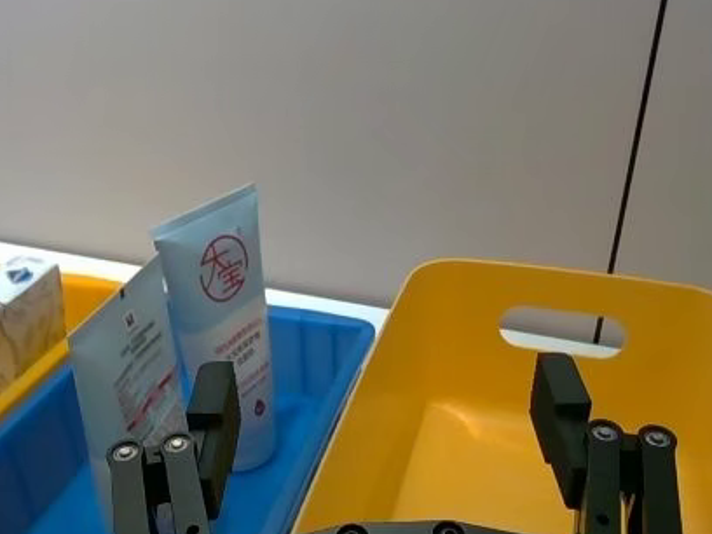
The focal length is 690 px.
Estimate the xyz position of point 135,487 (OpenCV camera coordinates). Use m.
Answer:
(-0.046, 0.046, 0.141)

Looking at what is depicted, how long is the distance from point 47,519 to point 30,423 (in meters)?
0.061

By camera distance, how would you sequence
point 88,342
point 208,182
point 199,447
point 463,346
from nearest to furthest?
1. point 199,447
2. point 88,342
3. point 463,346
4. point 208,182

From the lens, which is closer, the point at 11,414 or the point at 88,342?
the point at 88,342

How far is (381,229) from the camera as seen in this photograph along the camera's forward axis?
57.5 centimetres

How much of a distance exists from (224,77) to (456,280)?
0.266 m

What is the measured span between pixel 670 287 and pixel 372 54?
0.263 metres

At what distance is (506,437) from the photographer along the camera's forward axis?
0.449m

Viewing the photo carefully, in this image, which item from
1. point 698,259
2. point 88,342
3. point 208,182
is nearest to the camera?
point 88,342

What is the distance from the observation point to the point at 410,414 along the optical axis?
0.450 m

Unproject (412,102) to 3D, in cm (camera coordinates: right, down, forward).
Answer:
(4.2, -12.1, 51.1)

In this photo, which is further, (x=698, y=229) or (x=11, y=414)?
(x=698, y=229)

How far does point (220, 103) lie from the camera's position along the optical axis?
0.565m

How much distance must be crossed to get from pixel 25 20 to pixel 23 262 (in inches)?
9.80

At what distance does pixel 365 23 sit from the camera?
19.50 inches

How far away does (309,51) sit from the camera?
1.702 ft

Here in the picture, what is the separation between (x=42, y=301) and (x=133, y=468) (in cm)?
35.2

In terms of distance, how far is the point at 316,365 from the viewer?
48.5 cm

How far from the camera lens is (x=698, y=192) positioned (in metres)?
0.477

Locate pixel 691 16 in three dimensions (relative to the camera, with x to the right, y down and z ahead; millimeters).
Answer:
(207, -154, 428)

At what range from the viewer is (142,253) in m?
0.678

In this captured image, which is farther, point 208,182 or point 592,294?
point 208,182

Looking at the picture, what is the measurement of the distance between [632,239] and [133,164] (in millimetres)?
429
